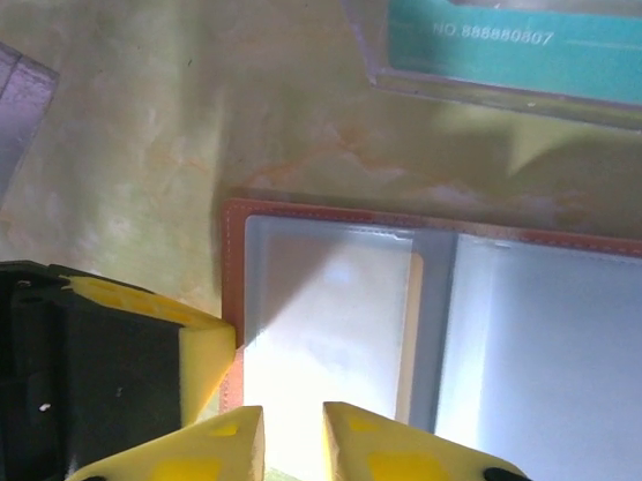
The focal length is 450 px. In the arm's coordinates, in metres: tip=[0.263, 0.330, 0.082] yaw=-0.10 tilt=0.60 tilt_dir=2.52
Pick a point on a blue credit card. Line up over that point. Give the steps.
Blue credit card: at (577, 55)
Spot straight below the gripper: (383, 342)
Offset right in the picture ≈ 0.048 m
Offset up in the picture ≈ 0.077 m
Picture right, in the arm's axes = (cos(yaw), sin(yaw)) = (cos(-0.10), sin(-0.10)) = (0.995, -0.100)
Picture up, in the arm's axes = (-sin(yaw), cos(yaw)) = (0.100, 0.995)
Move = offset right × picture right + offset up × picture up = 0.048 × (0.995, -0.100) + 0.077 × (0.100, 0.995) = (0.055, 0.072) m
Goal = tip + move = (0.263, 0.330) + (0.055, 0.072) = (0.318, 0.402) m
Distance to move = √(0.055² + 0.072²) = 0.091 m
Lined up already (within 0.02 m)? 0.091 ≥ 0.02, so no
